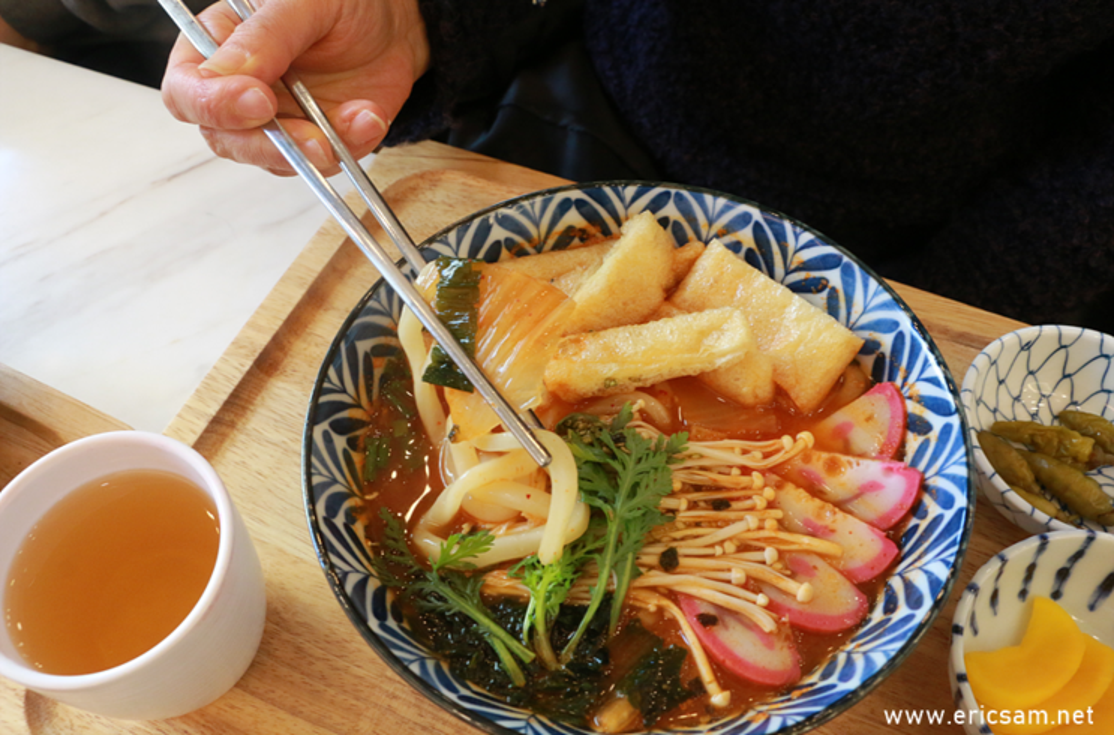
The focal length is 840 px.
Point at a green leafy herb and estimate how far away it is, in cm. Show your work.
Location: (618, 498)
Opposite edges: (609, 630), (627, 405)
Size in the image = √((627 - 609)² + (630 - 405)²) = 226 px
Physical size ≈ 7.1 cm
Distance = focal length · physical size / size in the image = 840 · 7.1 / 226 = 26.4 cm
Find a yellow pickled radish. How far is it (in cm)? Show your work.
Location: (1029, 662)
Opposite edges: (978, 701), (1077, 626)
Size in the image = √((1077 - 978)² + (701 - 626)²) = 124 px
Physical size ≈ 3.7 cm
Distance = focal length · physical size / size in the image = 840 · 3.7 / 124 = 25.1 cm
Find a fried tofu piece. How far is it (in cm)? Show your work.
Location: (646, 353)
Opposite edges: (546, 377), (750, 330)
Size in the image = √((750 - 546)² + (377 - 330)²) = 209 px
Physical size ≈ 7.0 cm
Distance = focal length · physical size / size in the image = 840 · 7.0 / 209 = 28.1 cm
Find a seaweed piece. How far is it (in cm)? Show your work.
Location: (455, 320)
Opposite edges: (449, 387), (461, 258)
Size in the image = √((461 - 449)² + (387 - 258)²) = 130 px
Physical size ≈ 4.0 cm
Distance = focal length · physical size / size in the image = 840 · 4.0 / 130 = 25.8 cm
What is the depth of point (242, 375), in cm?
31.9
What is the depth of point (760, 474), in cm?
28.1
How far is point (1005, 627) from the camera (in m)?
0.26
